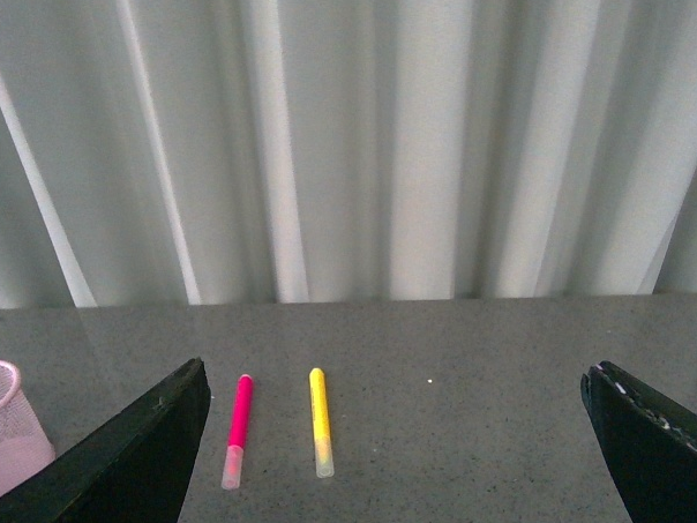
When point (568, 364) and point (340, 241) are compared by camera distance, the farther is point (340, 241).
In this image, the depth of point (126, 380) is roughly 52.5 cm.
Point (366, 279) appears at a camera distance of 70.1 cm.
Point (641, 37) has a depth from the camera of 53.2 cm.
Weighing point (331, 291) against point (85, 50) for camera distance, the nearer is point (85, 50).
